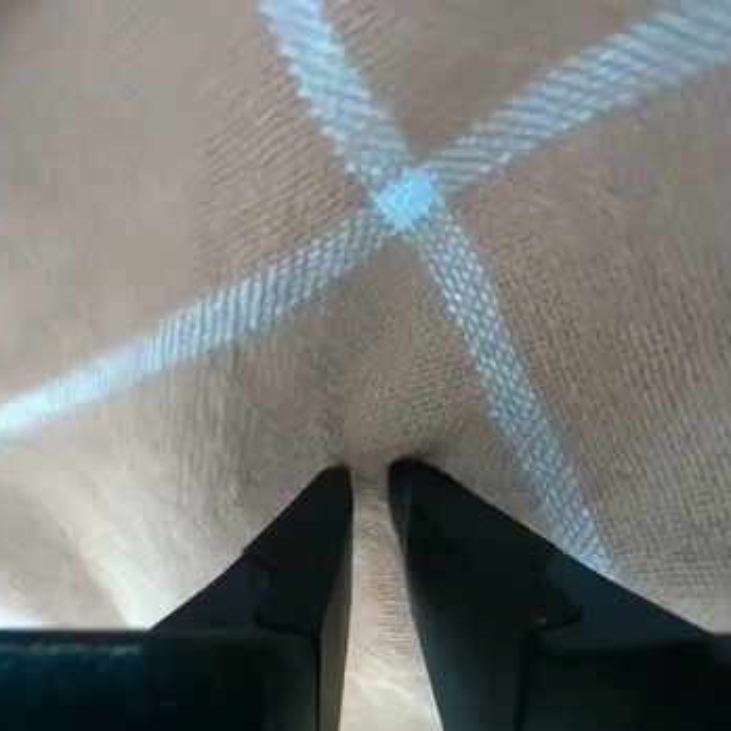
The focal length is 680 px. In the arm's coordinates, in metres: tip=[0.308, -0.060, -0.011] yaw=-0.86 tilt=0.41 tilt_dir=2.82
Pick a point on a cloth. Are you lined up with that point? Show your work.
Cloth: pixel (370, 488)
Where the gripper would land: (379, 502)
Error right in the picture ≈ -0.001 m
Error up in the picture ≈ 0.003 m
Picture right, in the arm's axes = (cos(yaw), sin(yaw)) = (cos(-0.86), sin(-0.86)) = (0.652, -0.758)
Picture up, in the arm's axes = (-sin(yaw), cos(yaw)) = (0.758, 0.652)
Move = error right × picture right + error up × picture up = -0.001 × (0.652, -0.758) + 0.003 × (0.758, 0.652) = (0.002, 0.003) m
Goal = tip + move = (0.308, -0.060) + (0.002, 0.003) = (0.310, -0.057) m
Length of the move = √(0.002² + 0.003²) = 0.004 m
Lined up (within 0.02 m)? 0.004 < 0.02, so yes
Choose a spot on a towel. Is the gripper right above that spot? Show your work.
Towel: pixel (370, 446)
Where the gripper would land: (379, 502)
Error right in the picture ≈ -0.001 m
Error up in the picture ≈ 0.011 m
Picture right, in the arm's axes = (cos(yaw), sin(yaw)) = (cos(-0.86), sin(-0.86)) = (0.652, -0.758)
Picture up, in the arm's axes = (-sin(yaw), cos(yaw)) = (0.758, 0.652)
Move = error right × picture right + error up × picture up = -0.001 × (0.652, -0.758) + 0.011 × (0.758, 0.652) = (0.008, 0.008) m
Goal = tip + move = (0.308, -0.060) + (0.008, 0.008) = (0.316, -0.052) m
Length of the move = √(0.008² + 0.008²) = 0.011 m
Lined up (within 0.02 m)? 0.011 < 0.02, so yes
